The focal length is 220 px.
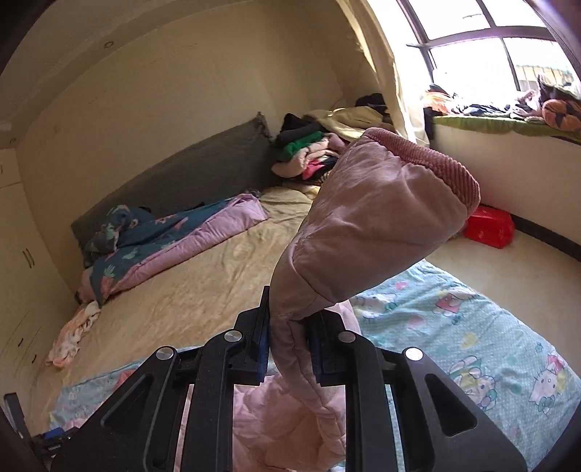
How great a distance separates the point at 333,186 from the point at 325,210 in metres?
0.01

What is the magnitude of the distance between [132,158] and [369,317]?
7.442ft

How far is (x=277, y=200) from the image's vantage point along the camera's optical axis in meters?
1.36

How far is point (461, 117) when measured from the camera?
2.892 feet

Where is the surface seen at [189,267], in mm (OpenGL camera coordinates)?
(-474, -135, -978)

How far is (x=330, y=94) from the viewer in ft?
6.41

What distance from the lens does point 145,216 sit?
1476 mm

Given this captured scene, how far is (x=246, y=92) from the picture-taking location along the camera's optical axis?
5.785ft

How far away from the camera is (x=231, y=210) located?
1144mm

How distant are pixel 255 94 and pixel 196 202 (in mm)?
1158

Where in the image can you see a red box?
(488, 225)

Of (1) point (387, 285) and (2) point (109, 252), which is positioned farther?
(2) point (109, 252)

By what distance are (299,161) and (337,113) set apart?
1.715ft

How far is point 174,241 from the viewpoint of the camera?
1.11 m

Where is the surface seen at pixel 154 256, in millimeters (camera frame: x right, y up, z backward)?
(-729, -97, -1047)

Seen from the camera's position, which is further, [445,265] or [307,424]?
[445,265]

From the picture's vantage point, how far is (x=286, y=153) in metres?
1.49

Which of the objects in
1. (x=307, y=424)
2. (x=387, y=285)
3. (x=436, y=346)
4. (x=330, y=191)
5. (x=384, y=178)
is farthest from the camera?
(x=387, y=285)
